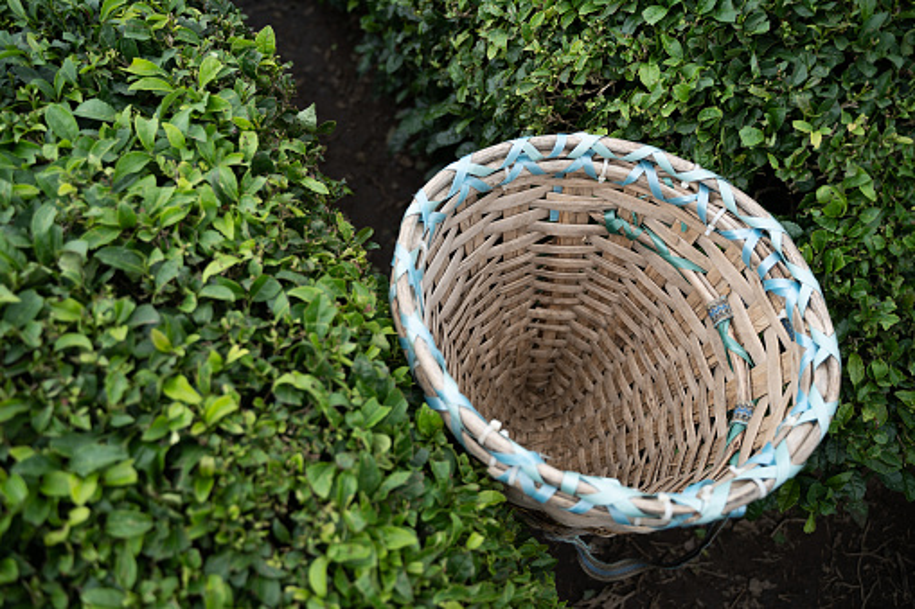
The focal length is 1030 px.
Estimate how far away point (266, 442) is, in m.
0.865
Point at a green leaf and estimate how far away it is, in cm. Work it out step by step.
Location: (96, 457)
Edges: (71, 464), (124, 450)
Size in the image = sqrt((124 - 71)^2 + (464 - 450)^2) = 55 px
True size ≈ 4.4 cm
Depth = focal length * true size / size in the image = 1030 * 4.4 / 55 = 82.4 cm
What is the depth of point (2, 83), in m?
0.999
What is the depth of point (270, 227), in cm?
96.3
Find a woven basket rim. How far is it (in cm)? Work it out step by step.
Location: (603, 489)
Edges: (419, 191), (786, 478)
Size in the image = sqrt((786 - 419)^2 + (478 - 191)^2) = 466 px
True size ≈ 42.8 cm
Depth = focal length * true size / size in the image = 1030 * 42.8 / 466 = 94.6 cm
